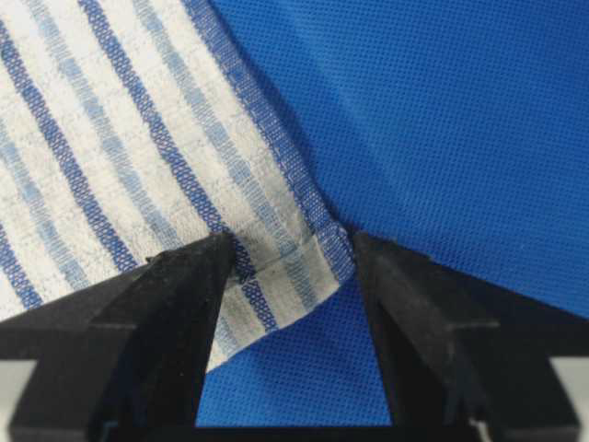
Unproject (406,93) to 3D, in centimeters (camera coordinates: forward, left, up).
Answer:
(16.3, -3.1, 3.7)

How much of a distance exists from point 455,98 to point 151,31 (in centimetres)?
8.4

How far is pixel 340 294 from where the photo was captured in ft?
0.545

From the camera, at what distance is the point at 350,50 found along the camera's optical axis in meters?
0.164

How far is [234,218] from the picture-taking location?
6.22 inches

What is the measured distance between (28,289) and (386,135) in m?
0.106

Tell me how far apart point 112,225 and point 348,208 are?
63 mm

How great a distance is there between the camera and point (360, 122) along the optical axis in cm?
16.4

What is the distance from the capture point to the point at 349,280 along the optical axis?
0.168 metres

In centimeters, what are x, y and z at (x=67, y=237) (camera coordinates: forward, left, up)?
(15.5, 5.9, -0.2)

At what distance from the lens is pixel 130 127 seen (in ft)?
0.515

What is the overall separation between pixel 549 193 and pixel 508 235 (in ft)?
0.053

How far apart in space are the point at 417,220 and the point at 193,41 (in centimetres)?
7.7

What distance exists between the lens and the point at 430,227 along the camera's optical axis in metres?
0.163

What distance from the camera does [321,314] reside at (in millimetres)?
166

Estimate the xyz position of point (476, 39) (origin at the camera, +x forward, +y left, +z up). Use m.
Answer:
(0.163, -0.050, 0.052)

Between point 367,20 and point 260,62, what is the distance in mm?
31

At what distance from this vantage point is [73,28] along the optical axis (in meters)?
0.159
